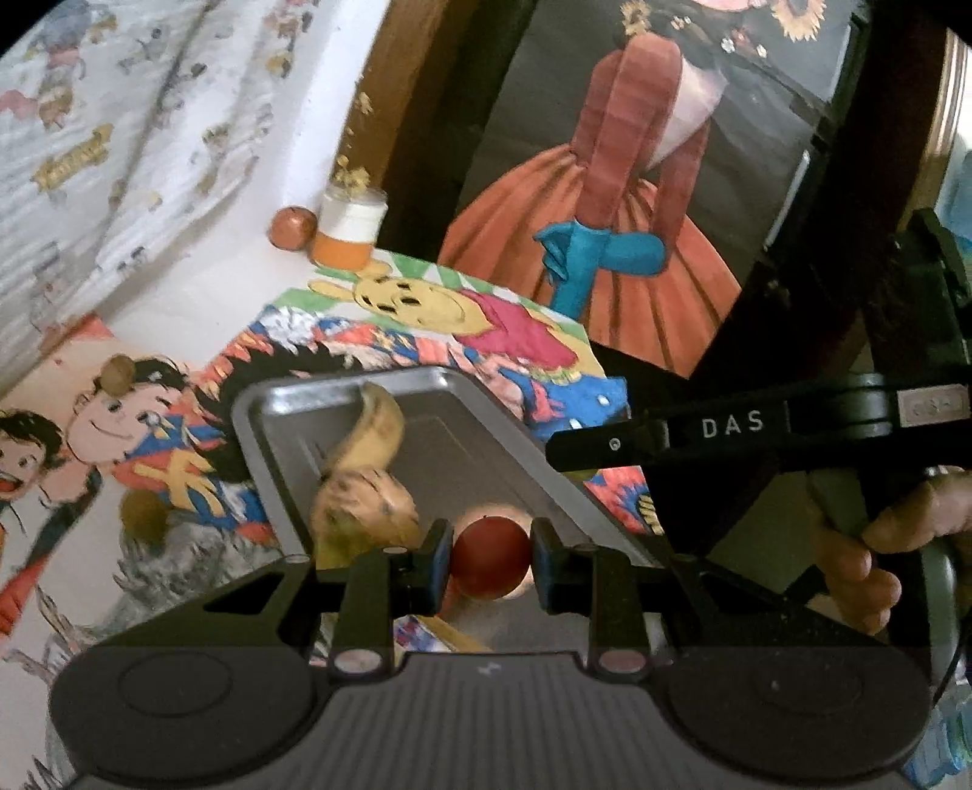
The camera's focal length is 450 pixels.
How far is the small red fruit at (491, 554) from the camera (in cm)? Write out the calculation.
True size ≈ 2.6 cm
Edge pixels: (487, 598), (495, 516)
Size in pixels = √((495 − 487)² + (598 − 516)²) = 82 px
Depth = focal length × true size ÷ size in pixels = 450 × 2.6 ÷ 82 = 14.3 cm
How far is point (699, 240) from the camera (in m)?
0.768
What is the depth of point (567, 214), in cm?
76.6
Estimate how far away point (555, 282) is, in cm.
84.2
